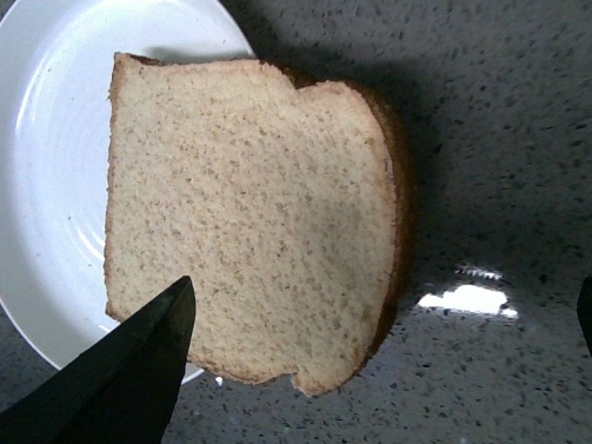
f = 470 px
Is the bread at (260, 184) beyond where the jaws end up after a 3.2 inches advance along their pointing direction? No.
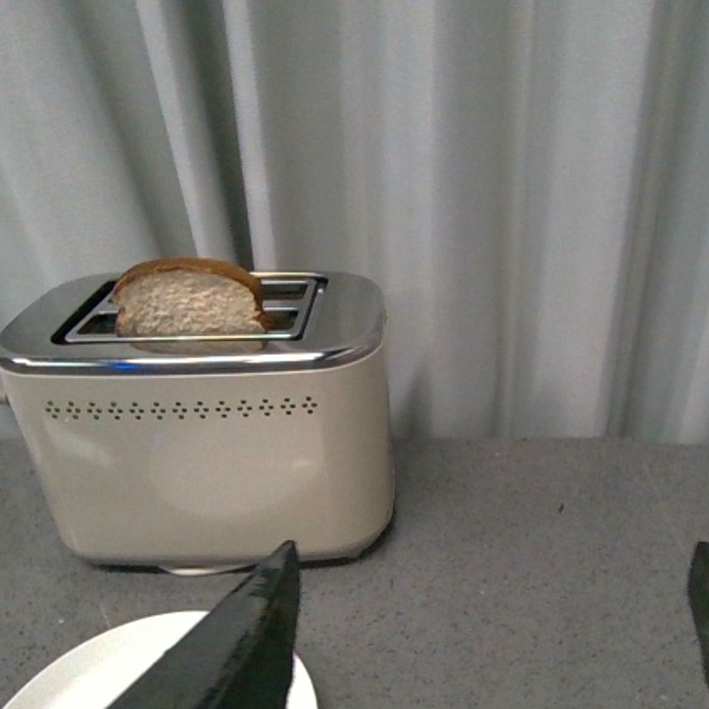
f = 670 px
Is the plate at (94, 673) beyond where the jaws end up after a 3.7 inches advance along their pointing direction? Yes.
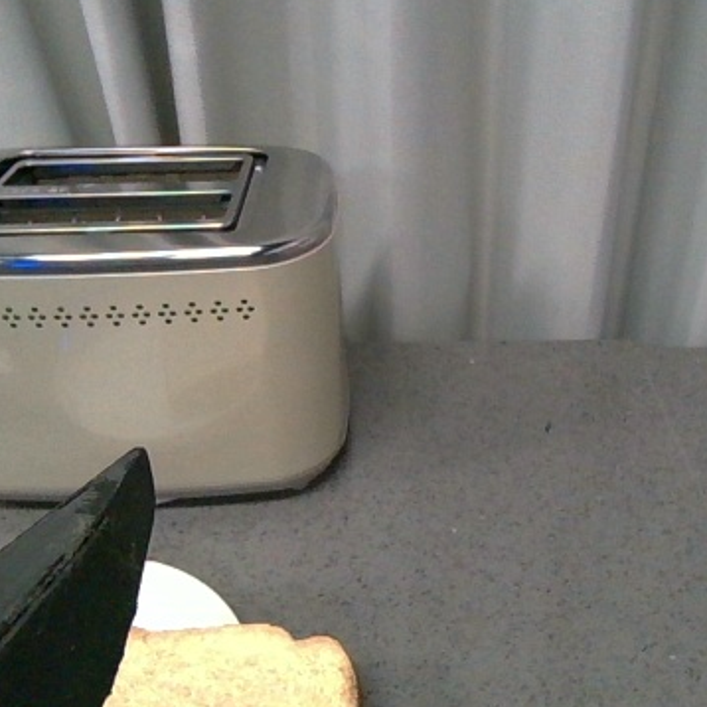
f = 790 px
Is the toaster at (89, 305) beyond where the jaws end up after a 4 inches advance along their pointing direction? Yes.
